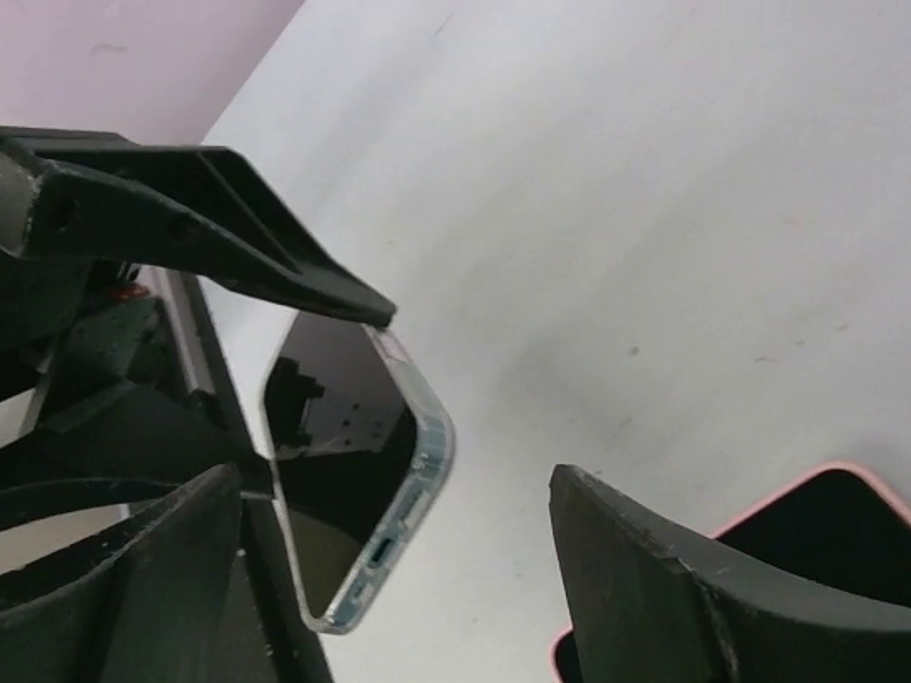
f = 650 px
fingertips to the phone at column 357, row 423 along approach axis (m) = 0.041
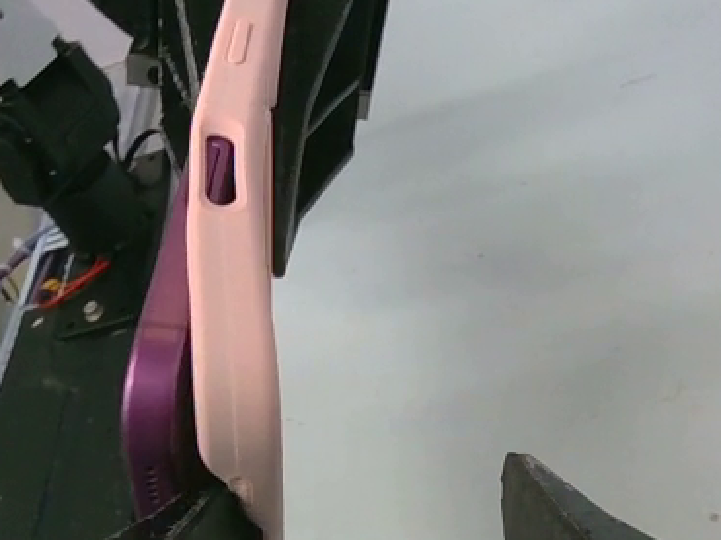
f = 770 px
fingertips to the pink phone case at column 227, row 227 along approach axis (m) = 0.011
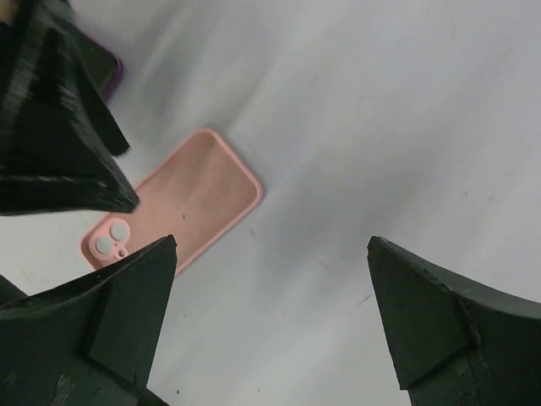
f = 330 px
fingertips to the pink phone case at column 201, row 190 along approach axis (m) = 0.097
